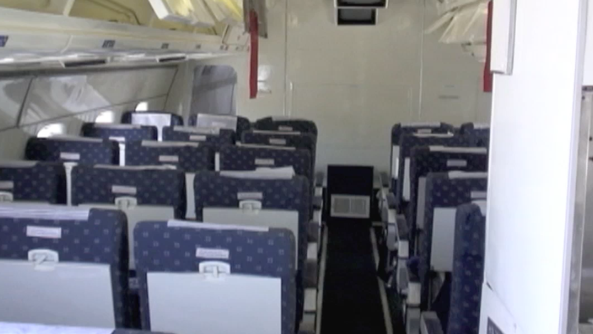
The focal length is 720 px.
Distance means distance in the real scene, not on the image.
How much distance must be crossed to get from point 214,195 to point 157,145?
181 cm

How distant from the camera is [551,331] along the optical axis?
6.65ft

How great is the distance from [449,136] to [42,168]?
4343 millimetres

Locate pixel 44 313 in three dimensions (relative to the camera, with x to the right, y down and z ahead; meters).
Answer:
(-1.10, 0.64, 3.18)

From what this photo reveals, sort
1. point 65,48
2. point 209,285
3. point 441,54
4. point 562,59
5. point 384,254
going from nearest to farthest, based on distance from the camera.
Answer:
point 562,59
point 209,285
point 65,48
point 384,254
point 441,54

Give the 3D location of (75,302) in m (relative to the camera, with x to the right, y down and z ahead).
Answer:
(-0.97, 0.59, 3.18)

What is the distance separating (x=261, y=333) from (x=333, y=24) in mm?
8655

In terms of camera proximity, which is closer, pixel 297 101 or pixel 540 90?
pixel 540 90

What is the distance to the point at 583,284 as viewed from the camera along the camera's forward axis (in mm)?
2426

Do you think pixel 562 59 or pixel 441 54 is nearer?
pixel 562 59

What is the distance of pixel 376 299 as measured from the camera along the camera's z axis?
6865 millimetres

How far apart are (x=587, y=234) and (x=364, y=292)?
474cm

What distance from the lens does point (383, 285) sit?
728 centimetres

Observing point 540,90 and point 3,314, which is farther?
point 3,314

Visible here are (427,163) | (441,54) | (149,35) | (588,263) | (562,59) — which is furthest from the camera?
(441,54)

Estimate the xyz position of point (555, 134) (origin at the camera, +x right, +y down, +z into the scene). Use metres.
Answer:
(0.73, -0.09, 2.03)

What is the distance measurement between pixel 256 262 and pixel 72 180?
1.81 metres

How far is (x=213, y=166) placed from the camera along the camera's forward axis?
5.86 metres

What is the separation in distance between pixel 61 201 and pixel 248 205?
3.99 feet

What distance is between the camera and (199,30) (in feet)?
24.3

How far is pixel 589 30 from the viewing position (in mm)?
1908

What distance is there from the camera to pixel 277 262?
2.96 metres

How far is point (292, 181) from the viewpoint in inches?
169
